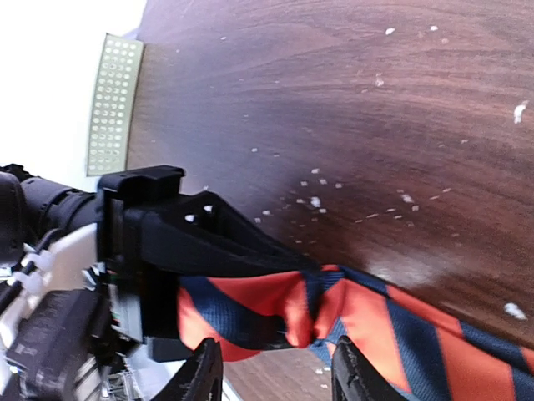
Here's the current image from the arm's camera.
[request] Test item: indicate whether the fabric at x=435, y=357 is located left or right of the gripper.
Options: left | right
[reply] right
